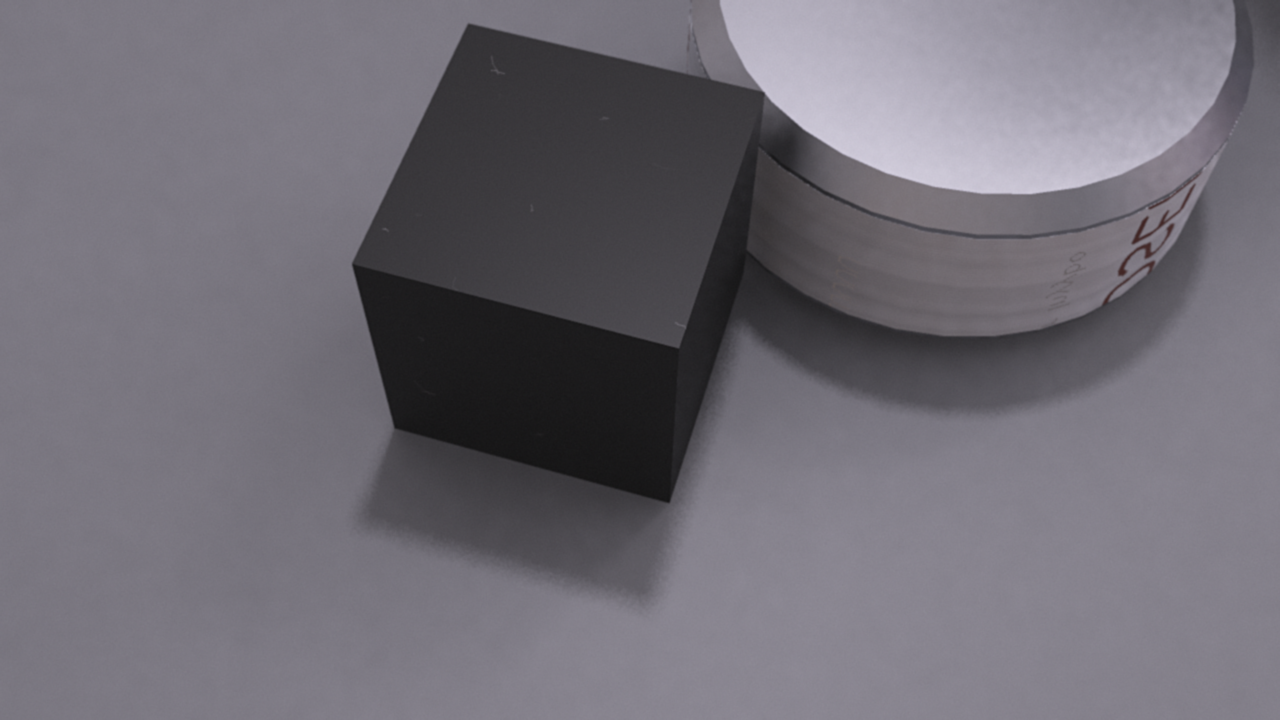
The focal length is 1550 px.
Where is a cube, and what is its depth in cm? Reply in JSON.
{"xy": [562, 258], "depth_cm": 19.6}
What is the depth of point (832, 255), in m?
0.228
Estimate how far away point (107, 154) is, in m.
0.258
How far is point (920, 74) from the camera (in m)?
0.223
